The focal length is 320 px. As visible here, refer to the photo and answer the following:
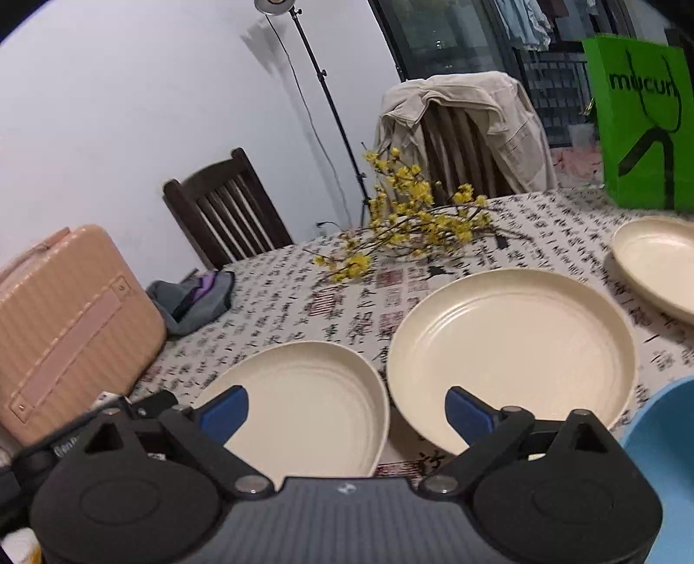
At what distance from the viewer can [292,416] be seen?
0.282 m

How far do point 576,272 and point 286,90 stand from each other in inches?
69.35

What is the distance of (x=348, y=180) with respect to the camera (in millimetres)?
1689

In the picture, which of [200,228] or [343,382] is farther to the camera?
[200,228]

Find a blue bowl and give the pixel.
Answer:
(664,456)

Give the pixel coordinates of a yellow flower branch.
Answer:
[412,226]

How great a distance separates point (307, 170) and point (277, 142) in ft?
0.927

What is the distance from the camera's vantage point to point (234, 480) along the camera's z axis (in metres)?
0.056

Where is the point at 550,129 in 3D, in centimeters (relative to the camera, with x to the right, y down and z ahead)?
(220.3, -199.2, 257.6)

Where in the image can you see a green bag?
[642, 122]

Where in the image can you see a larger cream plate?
(512,347)

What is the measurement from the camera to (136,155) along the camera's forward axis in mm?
617

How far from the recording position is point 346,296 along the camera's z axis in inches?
16.39

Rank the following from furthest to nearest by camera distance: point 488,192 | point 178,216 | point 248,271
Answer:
point 488,192 → point 178,216 → point 248,271

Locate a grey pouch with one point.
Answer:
(195, 300)

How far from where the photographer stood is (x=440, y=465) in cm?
19.9

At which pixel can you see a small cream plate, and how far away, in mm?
(304, 399), 292 mm

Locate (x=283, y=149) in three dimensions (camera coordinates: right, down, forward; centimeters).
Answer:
(-31.1, -78.0, 138.4)

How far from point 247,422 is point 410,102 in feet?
3.545

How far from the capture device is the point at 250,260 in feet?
2.157

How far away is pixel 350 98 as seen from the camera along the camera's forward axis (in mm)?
1423

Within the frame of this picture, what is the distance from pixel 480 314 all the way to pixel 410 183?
159mm
